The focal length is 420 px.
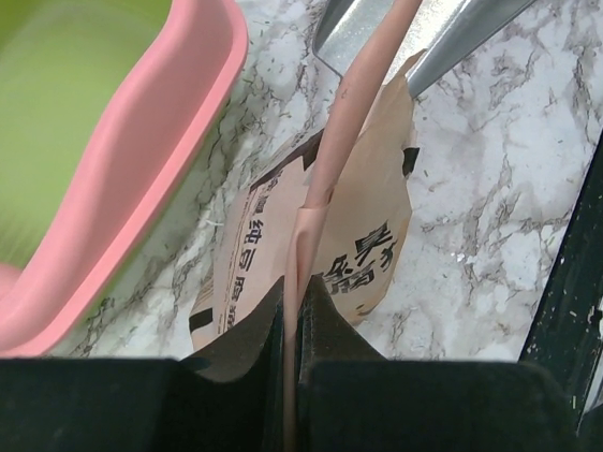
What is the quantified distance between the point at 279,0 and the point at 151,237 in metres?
0.289

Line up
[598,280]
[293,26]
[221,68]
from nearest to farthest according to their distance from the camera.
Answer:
1. [221,68]
2. [598,280]
3. [293,26]

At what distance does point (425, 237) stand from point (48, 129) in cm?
37.7

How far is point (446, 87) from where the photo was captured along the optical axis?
0.435 m

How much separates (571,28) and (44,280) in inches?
22.11

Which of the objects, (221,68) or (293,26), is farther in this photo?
(293,26)

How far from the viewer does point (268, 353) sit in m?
0.083

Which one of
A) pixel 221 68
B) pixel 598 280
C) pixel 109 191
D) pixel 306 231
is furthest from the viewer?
pixel 598 280

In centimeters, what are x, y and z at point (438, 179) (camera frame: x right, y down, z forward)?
(13.5, -4.5, 41.0)

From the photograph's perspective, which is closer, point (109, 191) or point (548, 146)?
point (109, 191)

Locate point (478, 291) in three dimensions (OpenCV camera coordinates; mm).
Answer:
(164, 61, 382)

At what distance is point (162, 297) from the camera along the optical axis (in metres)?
0.381

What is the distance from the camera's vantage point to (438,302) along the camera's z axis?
14.96 inches

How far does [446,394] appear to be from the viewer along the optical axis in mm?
31

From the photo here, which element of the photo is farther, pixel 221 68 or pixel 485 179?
pixel 485 179

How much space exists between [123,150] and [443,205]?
11.18 inches

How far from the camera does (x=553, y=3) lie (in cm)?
46.3

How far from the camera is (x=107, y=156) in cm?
27.3

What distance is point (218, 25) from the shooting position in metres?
0.326

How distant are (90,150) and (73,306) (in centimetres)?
11.0

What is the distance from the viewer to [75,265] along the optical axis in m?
0.288

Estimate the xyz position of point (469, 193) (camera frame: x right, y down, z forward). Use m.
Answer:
(0.165, -0.032, 0.406)

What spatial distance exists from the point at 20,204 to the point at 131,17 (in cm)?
21.9
